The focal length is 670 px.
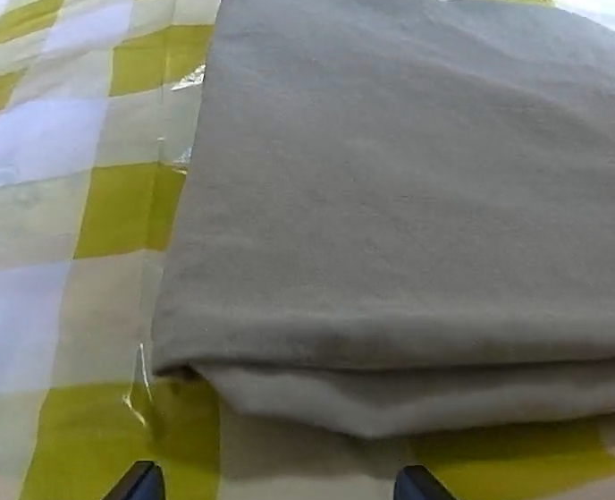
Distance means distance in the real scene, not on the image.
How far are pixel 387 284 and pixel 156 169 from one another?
5.23 inches

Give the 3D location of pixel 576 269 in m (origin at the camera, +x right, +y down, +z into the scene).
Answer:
(0.080, 0.005, 0.186)

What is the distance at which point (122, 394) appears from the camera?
0.618ft

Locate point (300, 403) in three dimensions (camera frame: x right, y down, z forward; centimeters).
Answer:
(-0.2, 3.9, 16.5)

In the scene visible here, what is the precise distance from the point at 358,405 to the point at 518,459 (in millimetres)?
46

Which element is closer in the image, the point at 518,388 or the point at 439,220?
the point at 518,388

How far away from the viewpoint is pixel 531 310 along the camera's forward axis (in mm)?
171

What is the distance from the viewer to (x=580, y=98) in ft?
0.87

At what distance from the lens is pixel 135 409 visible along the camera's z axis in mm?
184

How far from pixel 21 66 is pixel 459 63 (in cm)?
24.9

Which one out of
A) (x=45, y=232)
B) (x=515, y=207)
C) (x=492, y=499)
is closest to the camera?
(x=492, y=499)

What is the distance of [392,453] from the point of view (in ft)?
0.56

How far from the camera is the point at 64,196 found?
264 mm

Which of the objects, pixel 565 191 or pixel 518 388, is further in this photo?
pixel 565 191

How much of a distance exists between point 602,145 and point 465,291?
0.11 meters

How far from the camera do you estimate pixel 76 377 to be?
0.638 ft

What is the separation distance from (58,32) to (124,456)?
309 mm

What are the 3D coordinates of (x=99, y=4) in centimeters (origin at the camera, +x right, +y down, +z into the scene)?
(-13.4, -16.5, 40.3)

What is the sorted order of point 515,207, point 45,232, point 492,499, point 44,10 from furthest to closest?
point 44,10 > point 45,232 > point 515,207 > point 492,499

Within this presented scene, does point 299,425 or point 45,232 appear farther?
point 45,232

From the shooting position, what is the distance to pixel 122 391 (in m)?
0.19

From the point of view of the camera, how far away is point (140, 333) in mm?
206
